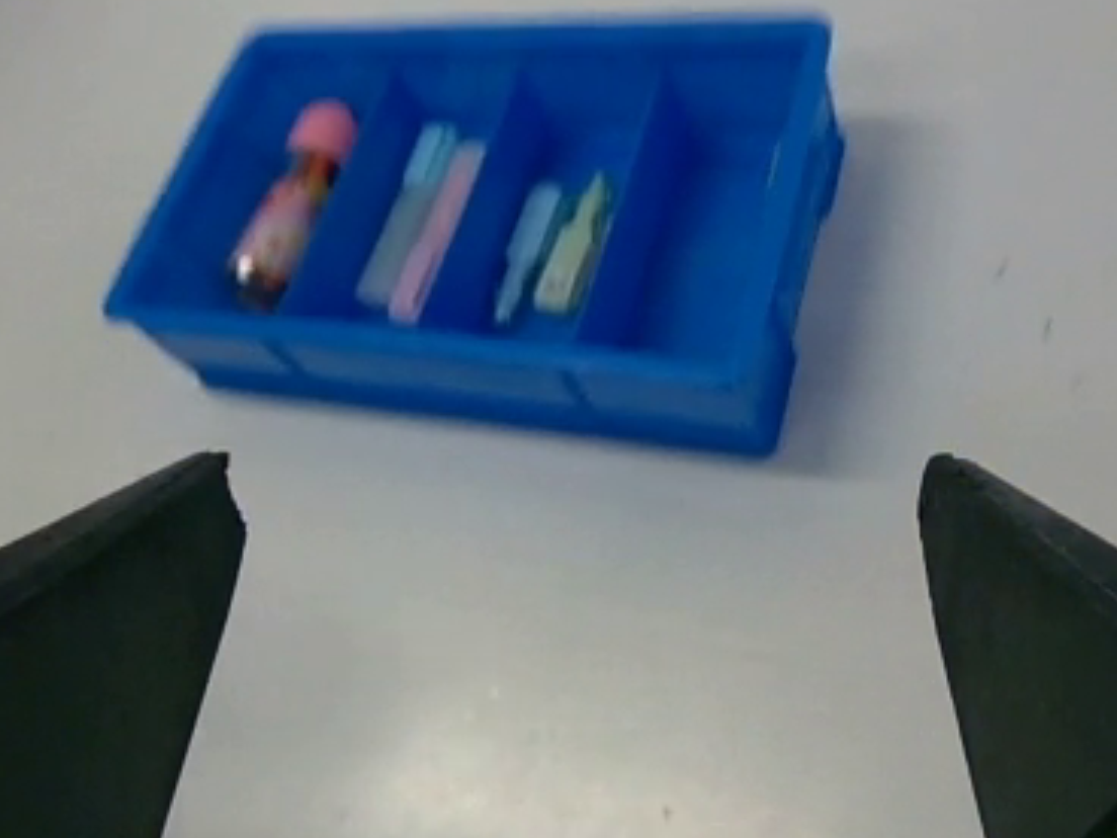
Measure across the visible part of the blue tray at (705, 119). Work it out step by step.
Actual size ≈ 20.4 cm
Edge pixels: (450, 414), (499, 25)
Size in pixels = √((499 - 450)² + (414 - 25)²) = 392 px
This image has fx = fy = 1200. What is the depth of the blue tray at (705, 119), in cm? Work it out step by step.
Depth = focal length × actual size / size in pixels = 1200 × 20.4 / 392 = 62.4 cm
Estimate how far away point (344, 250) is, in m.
0.64
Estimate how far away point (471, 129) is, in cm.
69.4
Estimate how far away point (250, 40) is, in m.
0.68
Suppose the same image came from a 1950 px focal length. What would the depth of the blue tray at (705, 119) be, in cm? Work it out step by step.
Depth = focal length × actual size / size in pixels = 1950 × 20.4 / 392 = 101.5 cm
